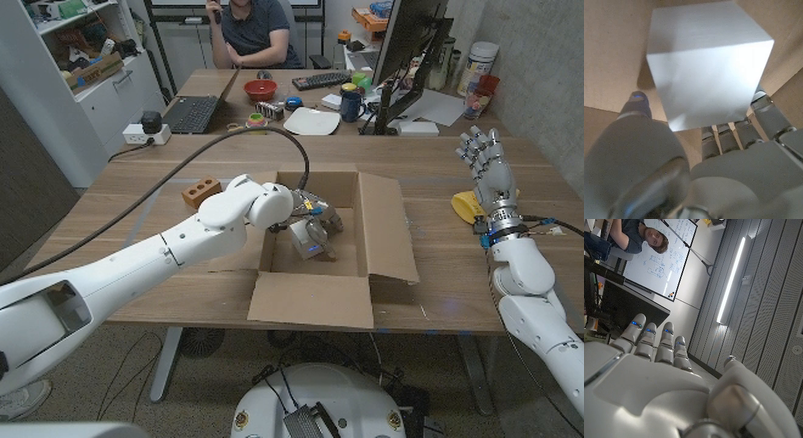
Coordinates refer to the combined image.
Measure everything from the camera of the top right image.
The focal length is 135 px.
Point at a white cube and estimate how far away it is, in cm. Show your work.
Location: (708, 64)
Endpoints: (651, 72), (770, 53)
Apparent size = sqrt((770 - 651)^2 + (72 - 53)^2) = 121 px
Real size: about 6.9 cm
Distance from the camera = focal length * real size / apparent size = 135 * 6.9 / 121 = 7.7 cm
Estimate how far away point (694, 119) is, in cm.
11.2
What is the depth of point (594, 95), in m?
0.165
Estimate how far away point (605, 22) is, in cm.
11.2
